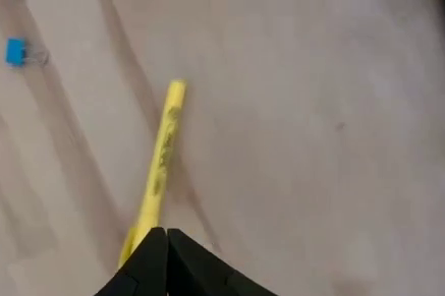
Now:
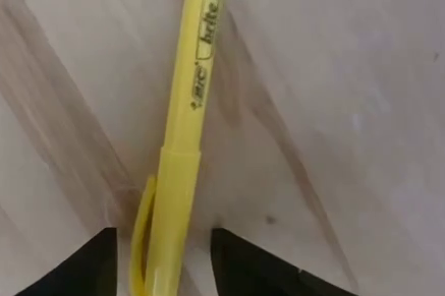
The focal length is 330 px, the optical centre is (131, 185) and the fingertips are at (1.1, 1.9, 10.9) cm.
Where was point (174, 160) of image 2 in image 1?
[144, 217]
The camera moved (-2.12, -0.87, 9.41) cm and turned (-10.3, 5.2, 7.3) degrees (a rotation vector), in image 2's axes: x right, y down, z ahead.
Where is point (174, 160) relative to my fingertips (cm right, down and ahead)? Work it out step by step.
In image 1: (144, 217)
Lens distortion: small
With the camera's turn undone = (144, 217) rotated by (10.3, -5.2, -7.3) degrees = (114, 158)
Disparity in x = 114 - 174 = -60 px
Pixels from centre = 114 - 131 = -17 px
Depth = (focal length * move right - pixels from centre * move ahead) / disparity = (330 * (-2.12) - (-17) * 9.41) / (-60) = (-699.6 - (-159.97)) / (-60) = -539.63 / (-60) = 9.0 cm
Right of the camera = (x - centre x) * depth / focal length = (174 - 131) * 9.0 / 330 = 1.2 cm
Down from the camera = (y - centre y) * depth / focal length = (160 - 185) * 9.0 / 330 = -0.7 cm
From the fingertips = (right, down, depth) - fingertips = (1.2, -0.7, 9.0) - (1.1, 1.9, 10.9) = (0.1, -2.6, -1.9) cm
Between the fingers? no
